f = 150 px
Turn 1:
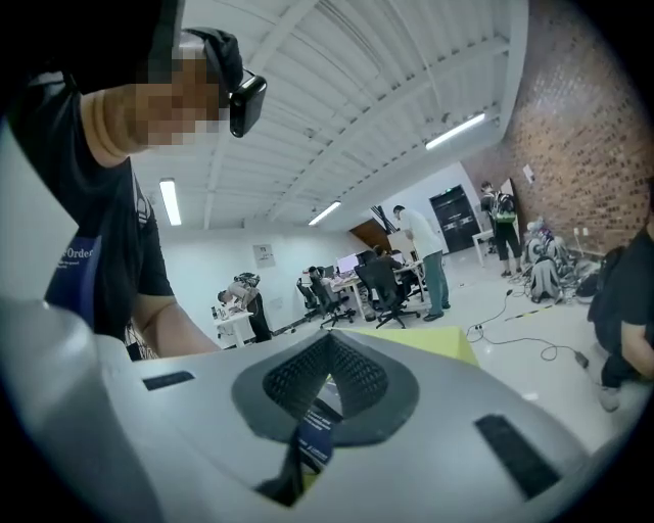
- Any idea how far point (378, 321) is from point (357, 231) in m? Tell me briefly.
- Around 4.56 m, point to point.
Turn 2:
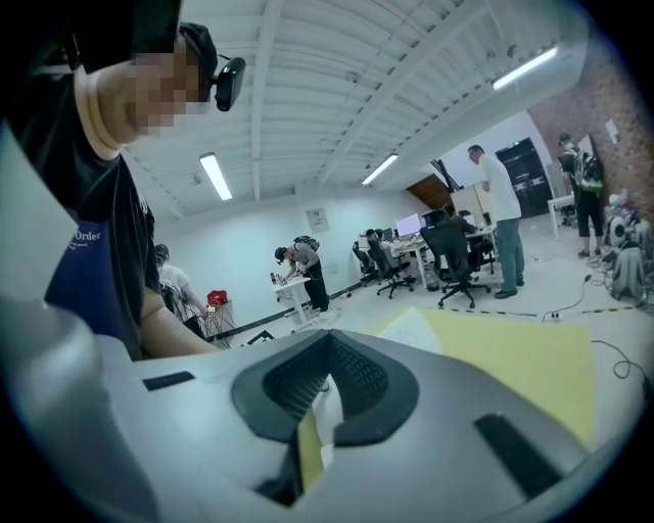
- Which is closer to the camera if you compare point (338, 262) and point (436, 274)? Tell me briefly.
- Point (436, 274) is in front.
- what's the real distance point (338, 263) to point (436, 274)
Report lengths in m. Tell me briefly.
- Roughly 2.37 m in a straight line.
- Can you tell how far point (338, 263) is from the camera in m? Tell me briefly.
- 3.79 m or so.
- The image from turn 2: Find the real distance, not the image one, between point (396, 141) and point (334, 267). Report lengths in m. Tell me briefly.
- ~3.26 m
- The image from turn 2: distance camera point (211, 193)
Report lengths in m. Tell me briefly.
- It's 2.59 m away.
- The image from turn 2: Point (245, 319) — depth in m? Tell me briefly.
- Somewhere near 2.98 m.
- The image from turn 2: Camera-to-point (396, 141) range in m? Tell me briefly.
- The depth is 2.77 m.
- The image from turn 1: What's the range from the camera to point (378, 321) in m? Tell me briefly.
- I'd say 2.43 m.
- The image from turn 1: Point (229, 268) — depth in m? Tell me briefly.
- It's 3.11 m away.
